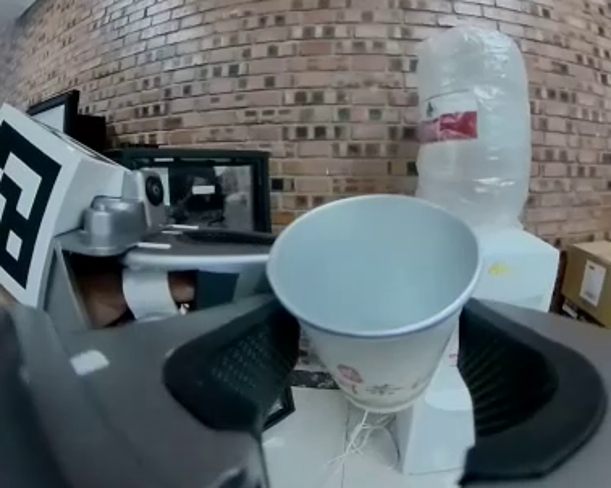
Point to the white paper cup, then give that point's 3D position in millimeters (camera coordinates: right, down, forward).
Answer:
(375, 275), at (29, 14, 102)

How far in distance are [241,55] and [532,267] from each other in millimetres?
1072

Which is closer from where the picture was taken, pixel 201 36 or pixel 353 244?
pixel 353 244

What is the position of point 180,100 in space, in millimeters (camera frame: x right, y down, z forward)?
(-523, -517, 852)

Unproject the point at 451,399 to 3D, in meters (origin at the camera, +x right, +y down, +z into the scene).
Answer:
(0.337, 0.425, 0.531)

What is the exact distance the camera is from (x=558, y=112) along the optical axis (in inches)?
19.04

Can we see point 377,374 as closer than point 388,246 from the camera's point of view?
Yes

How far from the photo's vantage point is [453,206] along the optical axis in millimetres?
408

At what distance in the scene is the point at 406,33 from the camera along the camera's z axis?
0.559 meters

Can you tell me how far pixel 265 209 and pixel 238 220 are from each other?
0.087 metres

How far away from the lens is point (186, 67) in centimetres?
80.2

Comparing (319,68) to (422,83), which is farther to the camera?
(319,68)

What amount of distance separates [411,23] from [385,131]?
402mm

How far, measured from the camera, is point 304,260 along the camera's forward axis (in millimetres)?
96

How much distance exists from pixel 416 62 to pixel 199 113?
809 mm

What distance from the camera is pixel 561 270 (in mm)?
668

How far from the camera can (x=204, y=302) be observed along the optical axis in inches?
4.17

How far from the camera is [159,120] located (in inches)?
35.57
